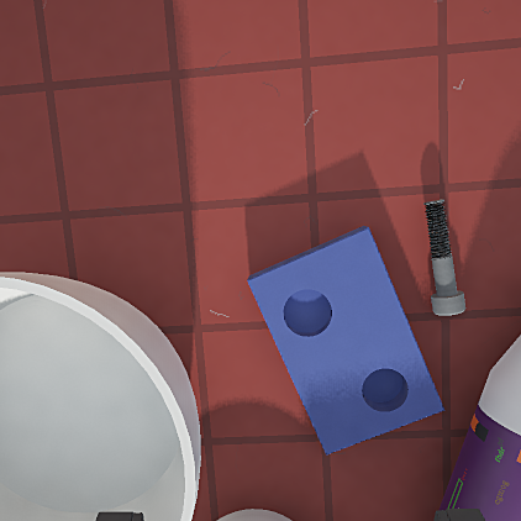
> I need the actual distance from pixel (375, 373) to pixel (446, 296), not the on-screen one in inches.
approximately 1.7 in
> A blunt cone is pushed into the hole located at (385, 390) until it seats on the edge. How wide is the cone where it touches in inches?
approximately 0.7 in
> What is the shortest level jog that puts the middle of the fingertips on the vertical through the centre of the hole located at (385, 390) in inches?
approximately 1.6 in
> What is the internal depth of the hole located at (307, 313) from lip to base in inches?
approximately 0.2 in
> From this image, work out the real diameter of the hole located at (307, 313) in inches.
approximately 0.8 in
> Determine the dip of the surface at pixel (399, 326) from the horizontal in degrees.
approximately 0°
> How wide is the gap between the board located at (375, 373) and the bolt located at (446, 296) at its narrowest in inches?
approximately 0.5 in
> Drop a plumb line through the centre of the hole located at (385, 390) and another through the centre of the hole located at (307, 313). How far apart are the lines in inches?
approximately 1.8 in
